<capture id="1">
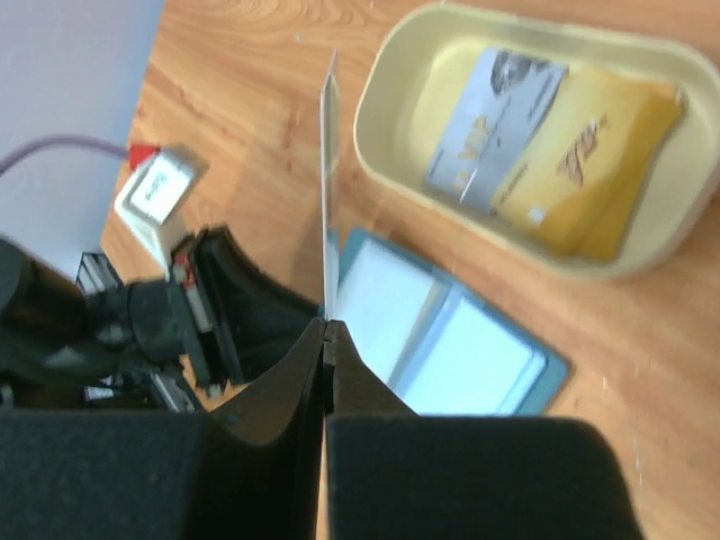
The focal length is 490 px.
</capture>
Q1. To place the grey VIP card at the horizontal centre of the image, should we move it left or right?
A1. Left.

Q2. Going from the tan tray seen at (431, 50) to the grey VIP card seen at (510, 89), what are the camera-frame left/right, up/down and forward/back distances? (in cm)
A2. 4 cm right, 4 cm down, 3 cm back.

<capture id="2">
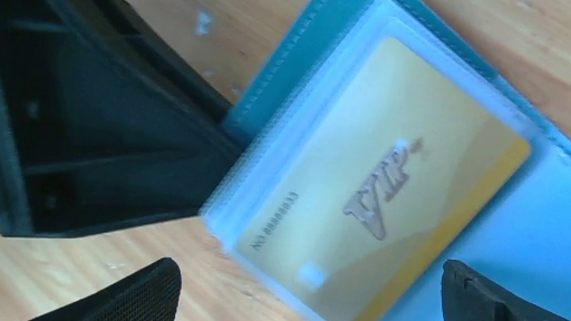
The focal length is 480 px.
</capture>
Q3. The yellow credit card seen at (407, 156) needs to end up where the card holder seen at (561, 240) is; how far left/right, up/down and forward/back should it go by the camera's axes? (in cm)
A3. 5 cm right, 2 cm down, 0 cm back.

